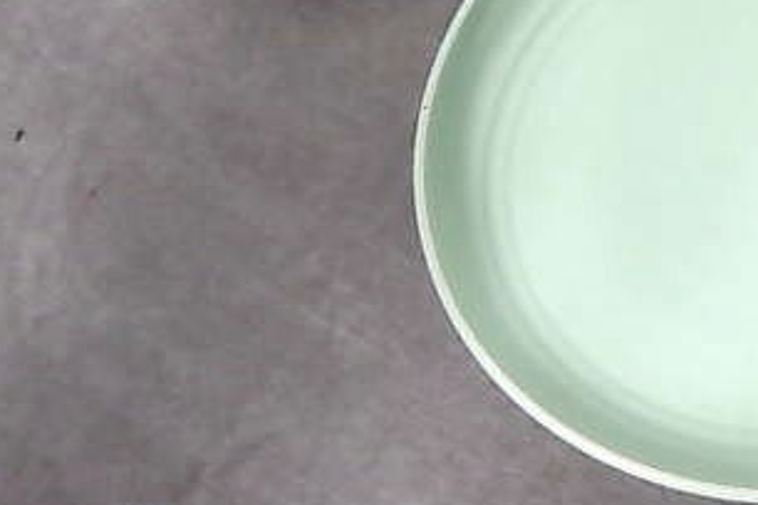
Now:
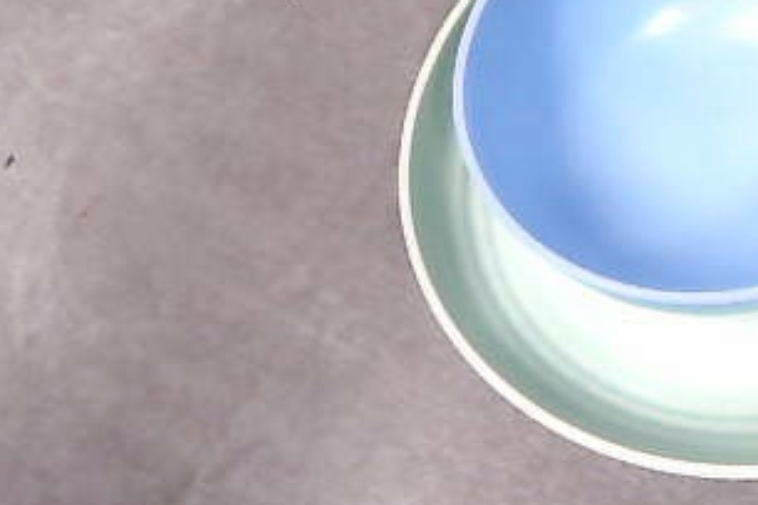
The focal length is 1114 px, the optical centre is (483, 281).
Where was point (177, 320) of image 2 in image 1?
[186, 307]
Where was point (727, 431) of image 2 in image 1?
[754, 448]
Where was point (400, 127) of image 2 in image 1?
[417, 107]
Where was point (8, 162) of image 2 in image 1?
[18, 135]
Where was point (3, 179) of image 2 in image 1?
[13, 154]
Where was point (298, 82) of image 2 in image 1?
[314, 57]
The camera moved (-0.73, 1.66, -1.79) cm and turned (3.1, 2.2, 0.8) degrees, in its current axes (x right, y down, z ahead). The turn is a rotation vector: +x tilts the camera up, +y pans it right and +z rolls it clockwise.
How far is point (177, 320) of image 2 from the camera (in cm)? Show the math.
In image 1: (186, 307)
Lens distortion: small
Without the rotation = (186, 307) rotated by (-3.1, -2.2, -0.8) degrees = (140, 373)
Shift in y = 373 - 320 = 53 px
Pixels from centre = 373 - 281 = 92 px
Depth = (focal length * move down - pixels from centre * move ahead) / shift = (1114 * 1.66 - 92 * (-1.79)) / 53 = (1849.24 - (-164.68)) / 53 = 2013.92 / 53 = 38.0 cm
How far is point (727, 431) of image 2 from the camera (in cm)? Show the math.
In image 1: (754, 448)
Lens distortion: small
Without the rotation = (754, 448) rotated by (-3.1, -2.2, -0.8) degrees = (714, 505)
Shift in y = 505 - 431 = 74 px
Pixels from centre = 505 - 281 = 224 px
Depth = (focal length * move down - pixels from centre * move ahead) / shift = (1114 * 1.66 - 224 * (-1.79)) / 74 = (1849.24 - (-400.96)) / 74 = 2250.2 / 74 = 30.4 cm
